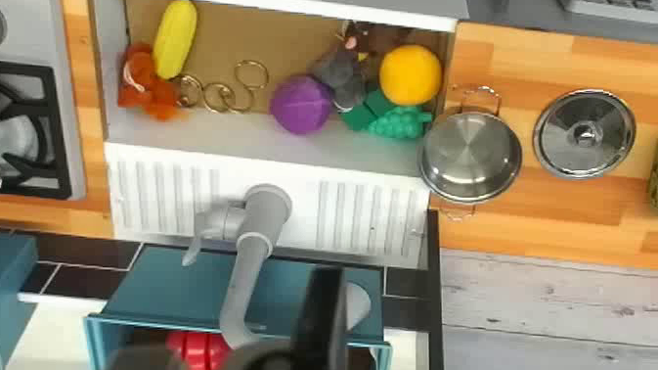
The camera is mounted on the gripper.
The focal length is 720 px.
**Using the usual image convention with the origin at the top-left corner, which has a greater row index: the yellow corn at [176, 38] or the lid at [584, 133]? Format: JSON**
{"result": "the lid"}

**If rows were numbered upward starting from the bottom edge, which of the lid at [584, 133] or the yellow corn at [176, 38] would be in a lower-numbered row? Format: JSON**
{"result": "the lid"}

**To push the yellow corn at [176, 38] toward the lid at [584, 133], should I put my hand on the right or left side of the yellow corn at [176, 38], as seen from the camera? Format: JSON**
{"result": "left"}

**The lid at [584, 133] is not as close as the yellow corn at [176, 38] to which side edge of the photo, right or left? Format: JSON**
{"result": "left"}

**To push the small pan at [471, 156] off the farther of the photo's left and right edges, which side of it do I poke, left or right? Format: JSON**
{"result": "right"}

